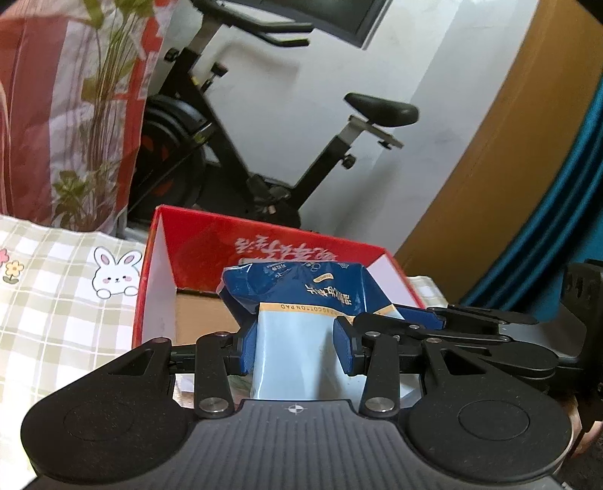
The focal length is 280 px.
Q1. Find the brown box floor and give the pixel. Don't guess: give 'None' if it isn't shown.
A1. (203,317)

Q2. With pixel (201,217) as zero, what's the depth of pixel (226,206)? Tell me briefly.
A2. Pixel (226,206) is 77.3 centimeters farther back.

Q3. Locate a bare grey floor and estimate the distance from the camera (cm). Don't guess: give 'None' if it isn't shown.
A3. None

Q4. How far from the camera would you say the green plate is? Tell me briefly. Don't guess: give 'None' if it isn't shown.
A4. None

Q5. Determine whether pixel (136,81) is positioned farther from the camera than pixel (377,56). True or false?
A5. False

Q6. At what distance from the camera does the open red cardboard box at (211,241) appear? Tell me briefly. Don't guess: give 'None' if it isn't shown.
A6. I'd estimate 30.1 centimeters.

